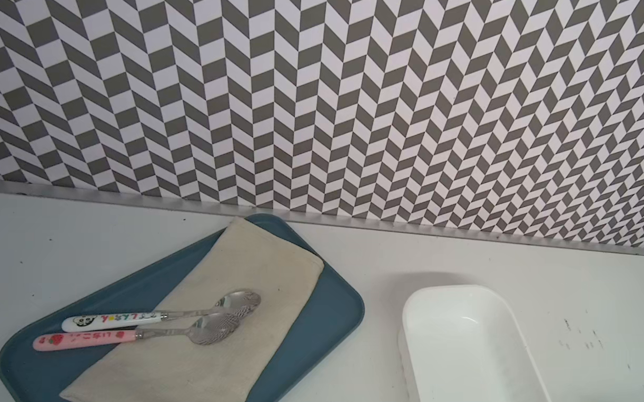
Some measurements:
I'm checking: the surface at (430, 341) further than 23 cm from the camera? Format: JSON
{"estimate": true}

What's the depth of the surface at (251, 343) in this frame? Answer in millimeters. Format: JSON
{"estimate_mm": 436}

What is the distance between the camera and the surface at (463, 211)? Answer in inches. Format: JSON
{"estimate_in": 23.4}

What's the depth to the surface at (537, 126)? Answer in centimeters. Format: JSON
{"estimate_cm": 47.8}

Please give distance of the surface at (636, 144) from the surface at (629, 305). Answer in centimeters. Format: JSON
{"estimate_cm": 29.8}

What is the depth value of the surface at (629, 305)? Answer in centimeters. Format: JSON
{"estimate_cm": 56.6}

